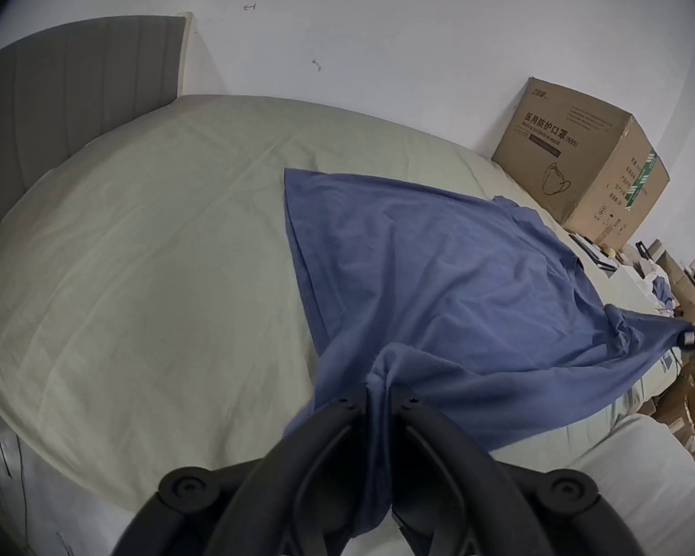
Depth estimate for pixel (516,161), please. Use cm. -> About 91.2 cm
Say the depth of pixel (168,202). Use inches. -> About 11.4 in
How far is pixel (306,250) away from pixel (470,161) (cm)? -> About 85.0 cm
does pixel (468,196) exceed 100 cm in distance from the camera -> No
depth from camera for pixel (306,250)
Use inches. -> About 11.0 in
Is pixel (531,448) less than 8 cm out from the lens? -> No
